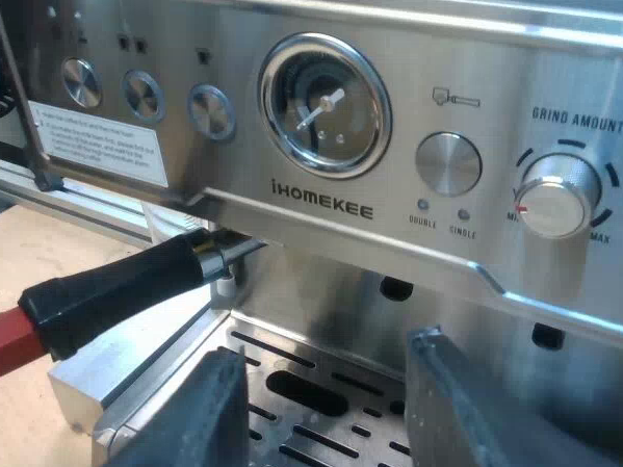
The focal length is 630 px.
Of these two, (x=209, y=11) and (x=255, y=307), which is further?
(x=255, y=307)

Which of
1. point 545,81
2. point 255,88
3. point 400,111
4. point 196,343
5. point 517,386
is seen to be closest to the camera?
point 545,81

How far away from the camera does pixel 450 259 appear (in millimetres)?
202

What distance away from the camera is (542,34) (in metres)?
0.15

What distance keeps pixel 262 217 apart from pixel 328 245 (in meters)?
0.03

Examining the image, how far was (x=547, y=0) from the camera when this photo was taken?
15.2cm

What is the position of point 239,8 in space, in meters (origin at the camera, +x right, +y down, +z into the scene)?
(-0.022, -0.068, 0.194)

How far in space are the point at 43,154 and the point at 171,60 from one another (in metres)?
0.10

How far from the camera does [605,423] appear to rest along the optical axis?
34.3 centimetres

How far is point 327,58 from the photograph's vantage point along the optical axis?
189 mm

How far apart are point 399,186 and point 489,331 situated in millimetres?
183

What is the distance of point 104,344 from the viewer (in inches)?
17.59

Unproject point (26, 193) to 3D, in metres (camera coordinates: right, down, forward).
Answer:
(-0.307, -0.043, 0.691)

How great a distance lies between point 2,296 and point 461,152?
1.703 ft

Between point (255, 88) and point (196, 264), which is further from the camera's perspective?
point (196, 264)

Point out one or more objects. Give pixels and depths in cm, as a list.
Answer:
- gauge [326, 104]: 19.8 cm
- handle [115, 288]: 26.8 cm
- machine [323, 206]: 21.9 cm

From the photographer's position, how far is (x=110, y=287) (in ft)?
0.88

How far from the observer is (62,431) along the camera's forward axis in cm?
45.2
